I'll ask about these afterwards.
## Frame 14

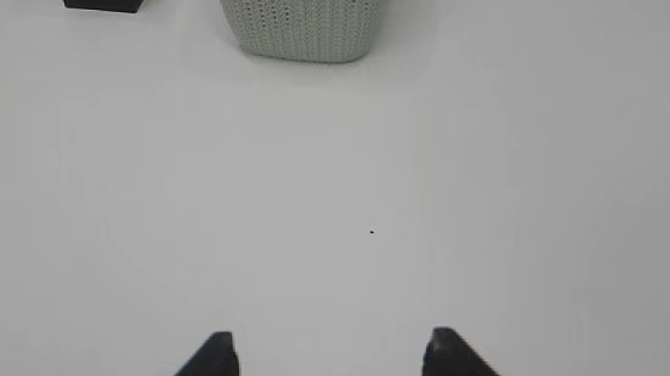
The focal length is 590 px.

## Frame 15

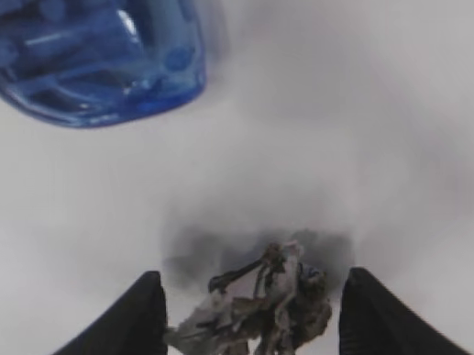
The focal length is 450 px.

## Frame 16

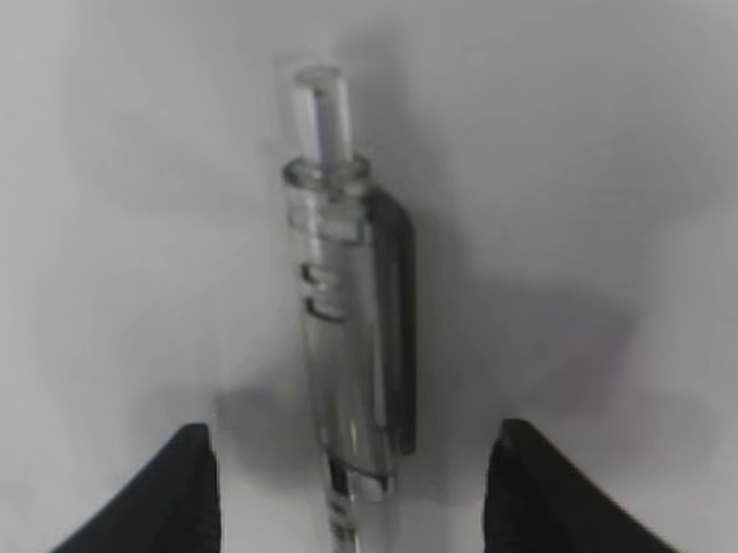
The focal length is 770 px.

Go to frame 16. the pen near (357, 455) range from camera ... 4.4 inches
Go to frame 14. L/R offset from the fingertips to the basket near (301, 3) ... 0.5 inches left
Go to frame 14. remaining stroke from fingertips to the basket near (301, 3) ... 15.6 inches
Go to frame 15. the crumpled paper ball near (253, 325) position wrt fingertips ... 0.0 inches right; 0.0 inches down; 0.6 inches back
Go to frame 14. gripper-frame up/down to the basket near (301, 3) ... 1.4 inches up
